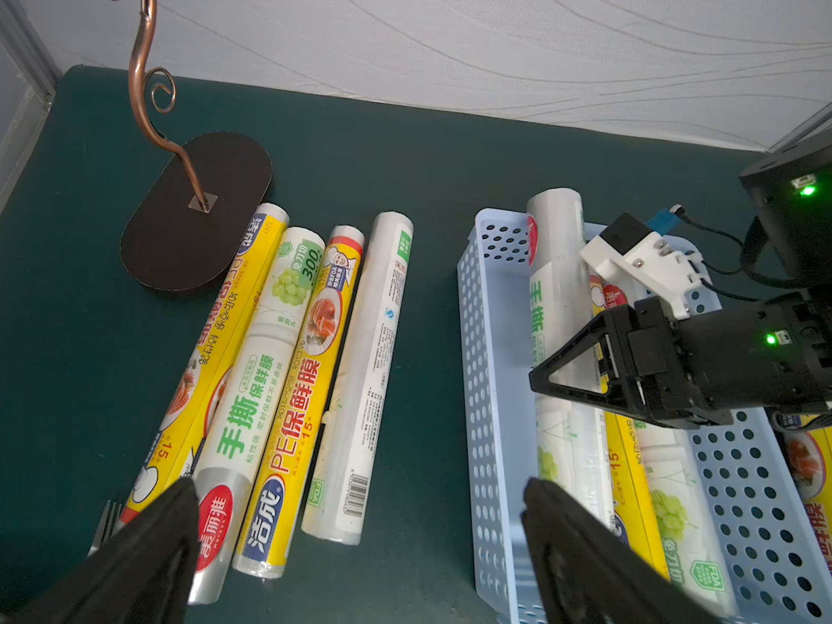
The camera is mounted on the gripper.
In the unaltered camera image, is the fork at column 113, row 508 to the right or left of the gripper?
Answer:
left
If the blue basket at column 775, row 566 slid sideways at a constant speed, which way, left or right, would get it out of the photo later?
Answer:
left
